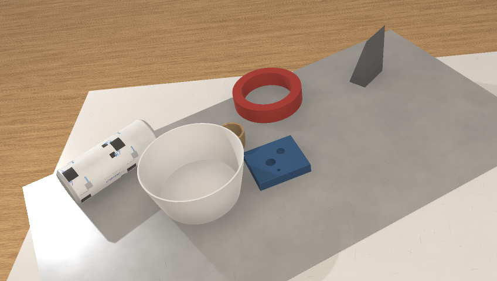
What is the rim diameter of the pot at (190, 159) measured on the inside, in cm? 12.7
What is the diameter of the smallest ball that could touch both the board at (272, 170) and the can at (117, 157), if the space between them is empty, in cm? 11.6
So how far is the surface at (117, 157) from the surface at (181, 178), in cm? 8.8
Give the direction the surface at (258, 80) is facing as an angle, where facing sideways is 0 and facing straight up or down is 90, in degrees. 0
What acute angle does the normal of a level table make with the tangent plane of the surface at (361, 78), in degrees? 0
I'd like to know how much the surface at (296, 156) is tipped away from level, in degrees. 0
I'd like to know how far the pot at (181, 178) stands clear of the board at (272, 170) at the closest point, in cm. 1.4
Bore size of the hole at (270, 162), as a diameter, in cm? 1.3
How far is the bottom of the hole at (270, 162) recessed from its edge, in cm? 0.9
